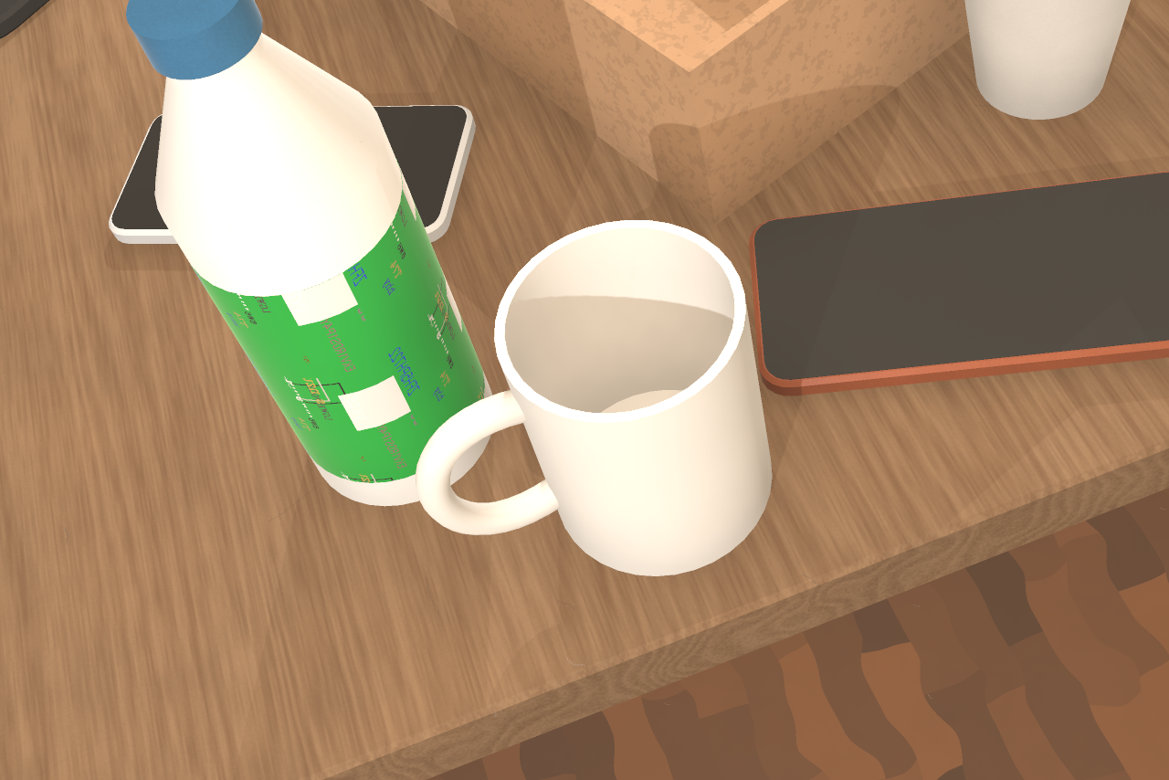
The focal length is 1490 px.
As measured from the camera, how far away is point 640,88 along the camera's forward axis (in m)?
0.517

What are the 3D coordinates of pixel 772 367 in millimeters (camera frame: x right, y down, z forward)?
(62, -7, 489)

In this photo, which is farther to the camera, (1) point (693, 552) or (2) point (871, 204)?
(2) point (871, 204)

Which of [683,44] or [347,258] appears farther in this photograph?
[683,44]

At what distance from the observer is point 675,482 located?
0.420 m

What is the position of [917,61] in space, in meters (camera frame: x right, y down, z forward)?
(0.125, -0.124, 0.561)

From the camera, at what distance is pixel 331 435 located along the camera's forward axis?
0.463 metres

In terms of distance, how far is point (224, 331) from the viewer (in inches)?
21.84

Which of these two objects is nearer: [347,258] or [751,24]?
[347,258]

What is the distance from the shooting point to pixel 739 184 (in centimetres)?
53.4

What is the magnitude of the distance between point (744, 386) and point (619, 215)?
0.503ft

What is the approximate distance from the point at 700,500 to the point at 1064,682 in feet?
3.130

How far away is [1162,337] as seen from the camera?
468 millimetres

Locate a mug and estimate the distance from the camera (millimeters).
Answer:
(617, 354), 479 millimeters

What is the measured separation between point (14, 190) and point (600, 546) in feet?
1.055

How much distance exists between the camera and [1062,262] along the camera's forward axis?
0.492m

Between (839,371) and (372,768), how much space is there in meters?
0.193

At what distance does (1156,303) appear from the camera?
476 millimetres
